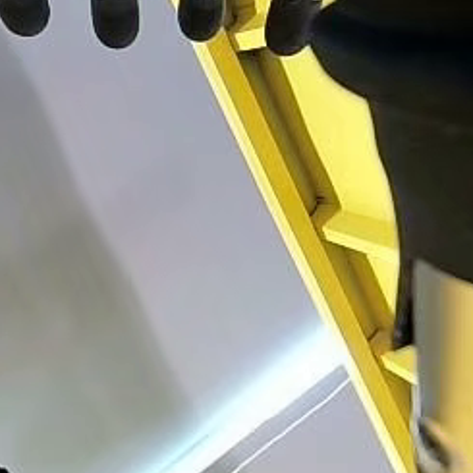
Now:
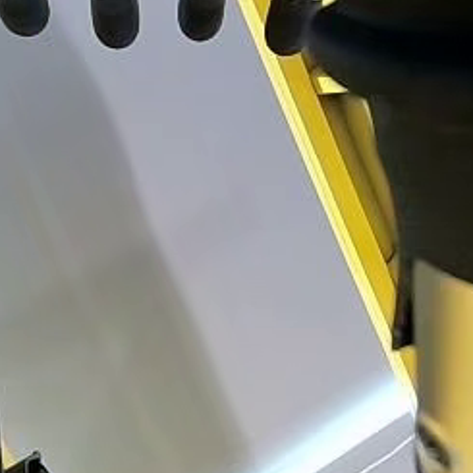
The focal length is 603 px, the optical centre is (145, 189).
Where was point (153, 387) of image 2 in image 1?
[97, 353]
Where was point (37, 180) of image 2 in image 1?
out of view
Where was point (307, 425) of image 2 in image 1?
[250, 376]
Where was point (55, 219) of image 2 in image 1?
out of view
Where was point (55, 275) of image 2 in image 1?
out of view
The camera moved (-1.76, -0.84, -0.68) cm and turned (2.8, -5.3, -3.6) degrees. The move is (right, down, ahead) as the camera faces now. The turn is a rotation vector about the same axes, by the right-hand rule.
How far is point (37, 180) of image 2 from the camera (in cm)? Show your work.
In image 1: out of view, so can't triangulate
Depth by eye ≈ 85.1 cm
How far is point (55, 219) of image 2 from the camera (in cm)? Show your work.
In image 1: out of view, so can't triangulate
Depth by eye ≈ 86.2 cm
